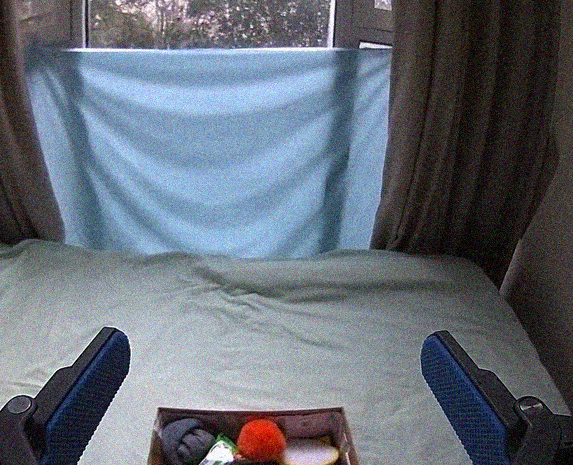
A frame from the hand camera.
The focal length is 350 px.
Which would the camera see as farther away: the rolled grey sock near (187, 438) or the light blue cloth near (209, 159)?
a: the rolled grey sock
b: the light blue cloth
b
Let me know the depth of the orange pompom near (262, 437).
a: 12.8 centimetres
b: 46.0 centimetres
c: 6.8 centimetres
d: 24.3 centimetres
b
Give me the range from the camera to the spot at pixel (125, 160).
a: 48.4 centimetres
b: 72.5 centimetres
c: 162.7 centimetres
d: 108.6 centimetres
d
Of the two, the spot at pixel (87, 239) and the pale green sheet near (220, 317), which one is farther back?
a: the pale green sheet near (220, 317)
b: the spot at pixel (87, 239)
b
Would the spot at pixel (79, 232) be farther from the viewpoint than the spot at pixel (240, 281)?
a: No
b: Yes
b
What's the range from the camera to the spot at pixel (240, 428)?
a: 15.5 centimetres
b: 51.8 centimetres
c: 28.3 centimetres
b
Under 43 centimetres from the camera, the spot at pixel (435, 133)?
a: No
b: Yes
a
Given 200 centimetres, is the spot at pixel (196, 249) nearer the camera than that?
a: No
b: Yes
b
